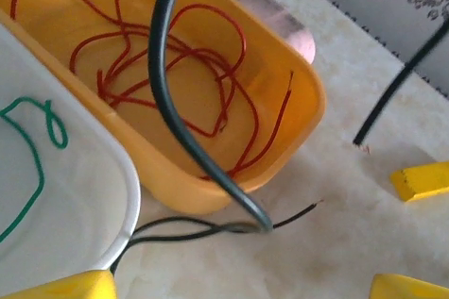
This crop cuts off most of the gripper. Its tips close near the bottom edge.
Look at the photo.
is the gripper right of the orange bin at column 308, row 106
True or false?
false
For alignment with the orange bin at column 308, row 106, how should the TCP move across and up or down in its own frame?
5.2 centimeters right, then 2.2 centimeters down
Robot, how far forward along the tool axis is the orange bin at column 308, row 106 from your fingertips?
21.4 centimeters
